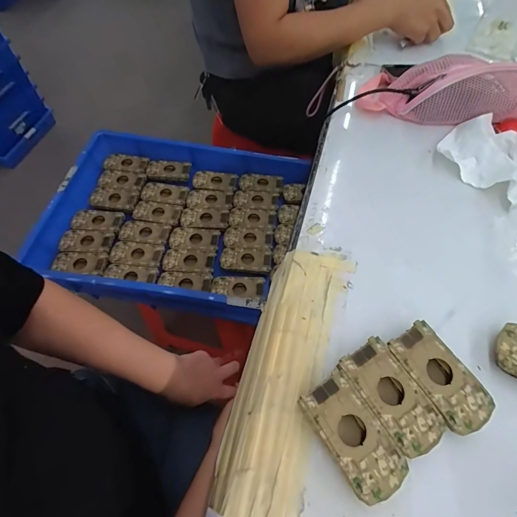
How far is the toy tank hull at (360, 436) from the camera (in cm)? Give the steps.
Opposite edges: (319, 385), (392, 494)
Physical span: about 11.5 cm
Span in the image = sqrt((392 - 319)^2 + (494 - 385)^2) = 131 px
Focal length: about 320 px
Distance from the camera = focal length * physical span / span in the image = 320 * 11.5 / 131 = 28.1 cm
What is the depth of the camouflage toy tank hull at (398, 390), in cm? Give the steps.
Opposite edges: (358, 348), (433, 448)
Physical span: about 11.6 cm
Span in the image = sqrt((433 - 358)^2 + (448 - 348)^2) = 125 px
Distance from the camera = focal length * physical span / span in the image = 320 * 11.6 / 125 = 29.7 cm
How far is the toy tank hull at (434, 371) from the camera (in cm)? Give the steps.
Opposite edges: (406, 331), (481, 427)
Physical span: about 11.8 cm
Span in the image = sqrt((481 - 406)^2 + (427 - 331)^2) = 122 px
Distance from the camera = focal length * physical span / span in the image = 320 * 11.8 / 122 = 31.0 cm
